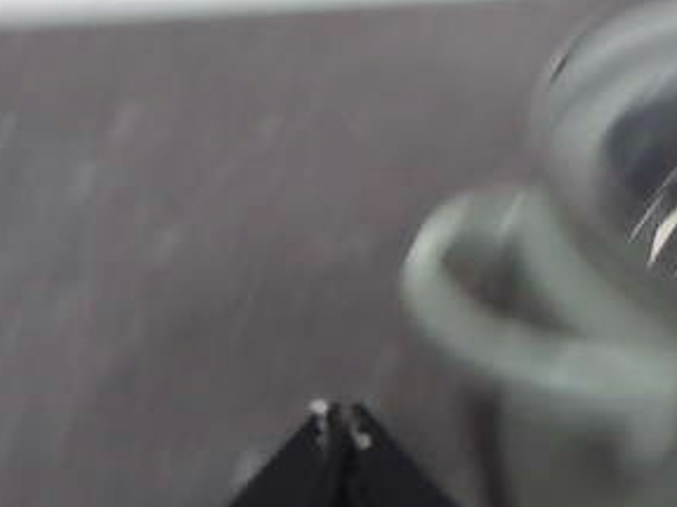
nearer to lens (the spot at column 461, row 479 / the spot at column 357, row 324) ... spot at column 461, row 479
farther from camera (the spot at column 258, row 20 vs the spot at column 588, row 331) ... spot at column 258, row 20
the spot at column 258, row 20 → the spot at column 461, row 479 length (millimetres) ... 454
